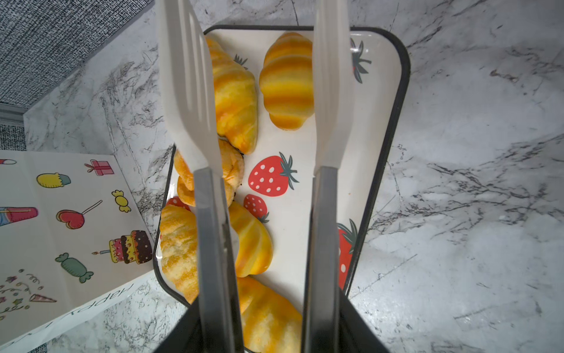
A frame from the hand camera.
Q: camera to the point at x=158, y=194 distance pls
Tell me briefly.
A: About 321 mm from the camera.
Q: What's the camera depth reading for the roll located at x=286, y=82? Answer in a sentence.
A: The depth is 189 mm.
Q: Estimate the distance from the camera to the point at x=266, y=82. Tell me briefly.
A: Roughly 199 mm.
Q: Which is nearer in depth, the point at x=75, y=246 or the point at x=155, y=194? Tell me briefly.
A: The point at x=75, y=246, by the look of it.
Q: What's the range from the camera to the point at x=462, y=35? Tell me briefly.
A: About 175 mm.
